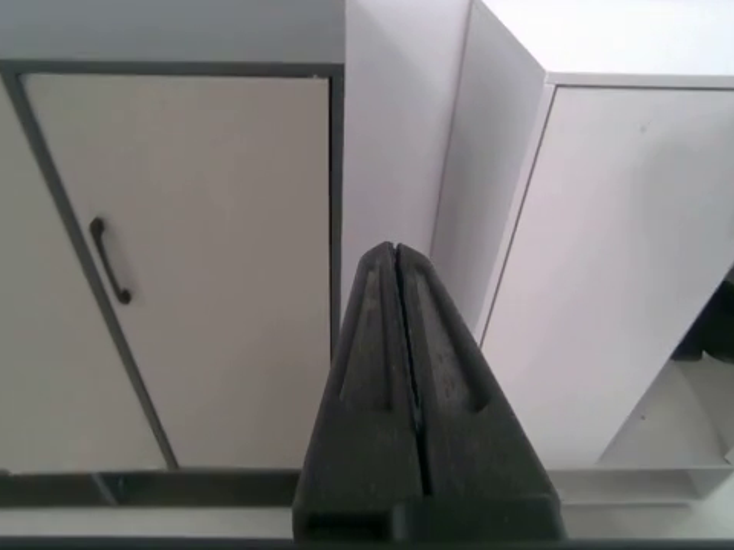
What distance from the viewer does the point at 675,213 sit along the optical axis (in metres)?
0.57

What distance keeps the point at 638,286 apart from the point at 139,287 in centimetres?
61.7

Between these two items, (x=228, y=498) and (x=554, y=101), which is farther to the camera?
(x=228, y=498)

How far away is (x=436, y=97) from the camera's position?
2.638ft

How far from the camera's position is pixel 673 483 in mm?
1088

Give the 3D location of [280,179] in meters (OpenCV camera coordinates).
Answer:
(-0.088, -0.096, 0.511)

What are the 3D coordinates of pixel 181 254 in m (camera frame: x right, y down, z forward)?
(-0.213, -0.024, 0.574)

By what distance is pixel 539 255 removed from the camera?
1.956 feet

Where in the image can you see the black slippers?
(721,324)

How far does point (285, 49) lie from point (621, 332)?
1.845 feet

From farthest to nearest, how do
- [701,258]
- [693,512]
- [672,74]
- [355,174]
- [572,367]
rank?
1. [693,512]
2. [355,174]
3. [572,367]
4. [701,258]
5. [672,74]

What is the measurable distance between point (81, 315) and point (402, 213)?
55.8cm

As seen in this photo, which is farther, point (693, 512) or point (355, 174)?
point (693, 512)

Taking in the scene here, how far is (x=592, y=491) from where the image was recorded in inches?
42.63

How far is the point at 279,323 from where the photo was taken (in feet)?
2.15

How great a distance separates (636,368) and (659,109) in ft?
1.40

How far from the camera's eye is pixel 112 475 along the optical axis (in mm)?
981

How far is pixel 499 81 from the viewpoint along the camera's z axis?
1.953 ft
